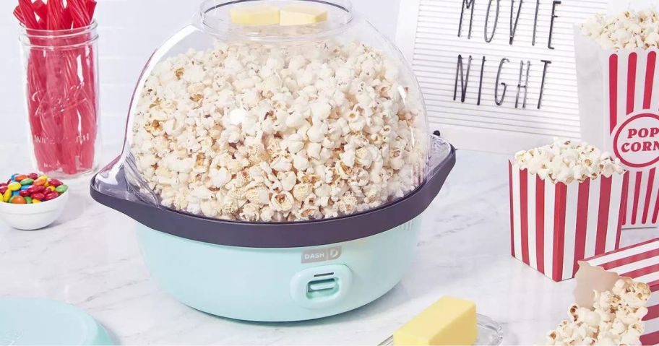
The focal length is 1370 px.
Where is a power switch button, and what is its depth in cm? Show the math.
Location: (321, 286)
Edges: (290, 294), (352, 277)
Apparent size = √((352 - 290)² + (294 - 277)²) = 64 px
Actual size ≈ 5.5 cm
Depth = focal length × actual size / apparent size = 1370 × 5.5 / 64 = 117.7 cm
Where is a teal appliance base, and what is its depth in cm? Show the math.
Location: (278, 274)
Edges: (152, 276), (406, 269)
Apparent size = √((406 - 152)² + (276 - 269)²) = 254 px
Actual size ≈ 22.1 cm
Depth = focal length × actual size / apparent size = 1370 × 22.1 / 254 = 119.2 cm
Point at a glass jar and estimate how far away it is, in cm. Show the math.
Location: (63, 100)
Edges: (58, 30), (67, 178)
Apparent size = √((67 - 58)² + (178 - 30)²) = 148 px
Actual size ≈ 16.6 cm
Depth = focal length × actual size / apparent size = 1370 × 16.6 / 148 = 153.7 cm
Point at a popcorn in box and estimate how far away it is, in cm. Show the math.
Location: (565, 206)
Edges: (545, 274), (584, 143)
Apparent size = √((584 - 545)² + (274 - 143)²) = 137 px
Actual size ≈ 13.1 cm
Depth = focal length × actual size / apparent size = 1370 × 13.1 / 137 = 131.0 cm
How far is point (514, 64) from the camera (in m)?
1.611
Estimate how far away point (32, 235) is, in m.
1.423
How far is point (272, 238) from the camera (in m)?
1.150
